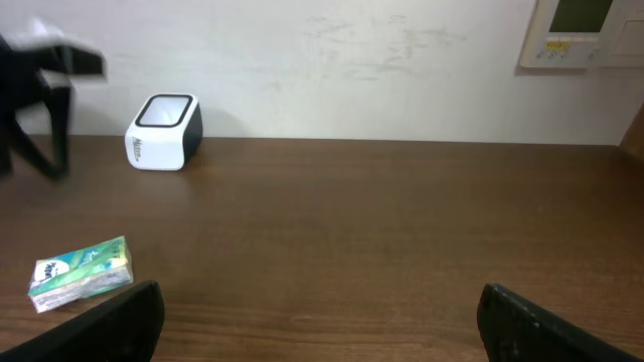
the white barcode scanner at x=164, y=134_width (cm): 11.5
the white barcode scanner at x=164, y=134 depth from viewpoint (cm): 48.7
